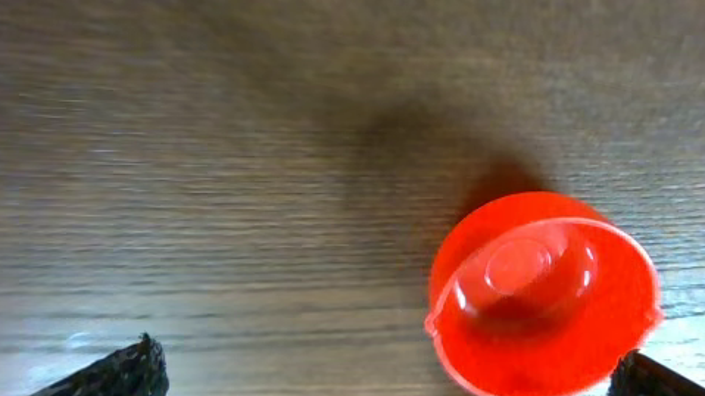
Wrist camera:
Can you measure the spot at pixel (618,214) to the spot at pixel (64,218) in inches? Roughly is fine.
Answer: 7
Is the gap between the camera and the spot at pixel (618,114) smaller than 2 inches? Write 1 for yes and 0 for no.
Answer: 0
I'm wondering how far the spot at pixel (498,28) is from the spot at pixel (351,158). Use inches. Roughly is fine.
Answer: 2
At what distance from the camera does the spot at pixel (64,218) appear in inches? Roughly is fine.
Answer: 6
